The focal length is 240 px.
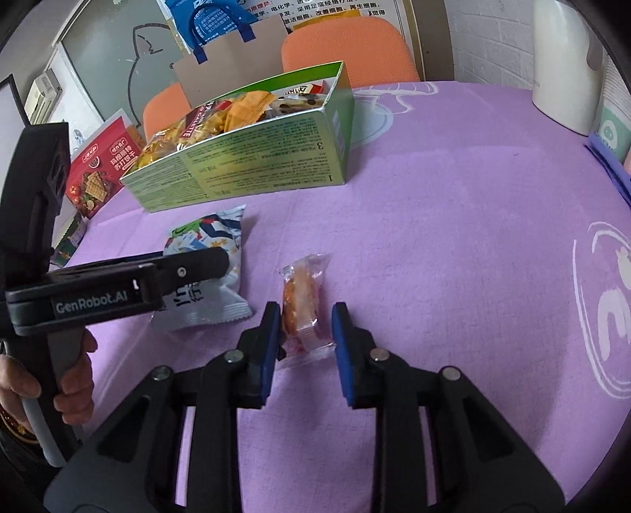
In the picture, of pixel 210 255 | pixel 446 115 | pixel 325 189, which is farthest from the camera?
pixel 446 115

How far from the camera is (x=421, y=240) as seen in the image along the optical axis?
14.0 centimetres

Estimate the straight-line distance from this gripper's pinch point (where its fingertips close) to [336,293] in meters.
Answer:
0.022

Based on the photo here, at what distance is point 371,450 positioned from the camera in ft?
0.261

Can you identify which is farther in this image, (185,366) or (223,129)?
(223,129)

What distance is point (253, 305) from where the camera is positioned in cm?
14.9

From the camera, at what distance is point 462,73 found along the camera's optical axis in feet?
1.894

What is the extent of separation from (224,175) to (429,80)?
99.5 centimetres

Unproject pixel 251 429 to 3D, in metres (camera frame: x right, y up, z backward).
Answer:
(-0.028, -0.096, -0.100)

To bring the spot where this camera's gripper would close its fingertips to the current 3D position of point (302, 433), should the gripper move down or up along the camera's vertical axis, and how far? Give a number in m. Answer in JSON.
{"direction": "down", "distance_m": 0.055}

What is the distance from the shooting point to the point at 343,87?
8.50 inches

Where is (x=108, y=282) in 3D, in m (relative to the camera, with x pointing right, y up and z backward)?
(-0.078, -0.014, -0.072)

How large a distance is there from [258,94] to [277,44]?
1.946ft

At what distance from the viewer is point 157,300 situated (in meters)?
0.089

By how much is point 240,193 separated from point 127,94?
142.1 cm

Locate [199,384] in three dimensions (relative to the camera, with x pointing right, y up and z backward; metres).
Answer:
(-0.035, -0.045, -0.065)

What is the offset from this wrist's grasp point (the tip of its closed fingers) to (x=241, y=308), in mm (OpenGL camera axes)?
(-40, 0, -12)

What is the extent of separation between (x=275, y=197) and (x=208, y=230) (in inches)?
3.02

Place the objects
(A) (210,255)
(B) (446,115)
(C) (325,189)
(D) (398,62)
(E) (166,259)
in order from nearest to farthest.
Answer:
(E) (166,259) → (A) (210,255) → (C) (325,189) → (B) (446,115) → (D) (398,62)

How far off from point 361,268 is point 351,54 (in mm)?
620

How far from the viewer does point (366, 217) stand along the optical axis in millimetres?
165

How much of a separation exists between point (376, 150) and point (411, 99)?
0.499 ft

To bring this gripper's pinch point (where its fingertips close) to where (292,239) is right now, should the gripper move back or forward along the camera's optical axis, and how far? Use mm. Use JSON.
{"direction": "forward", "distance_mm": 44}

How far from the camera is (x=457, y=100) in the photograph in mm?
243

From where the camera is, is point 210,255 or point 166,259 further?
point 210,255

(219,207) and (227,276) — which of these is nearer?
(227,276)

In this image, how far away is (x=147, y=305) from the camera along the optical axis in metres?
0.086
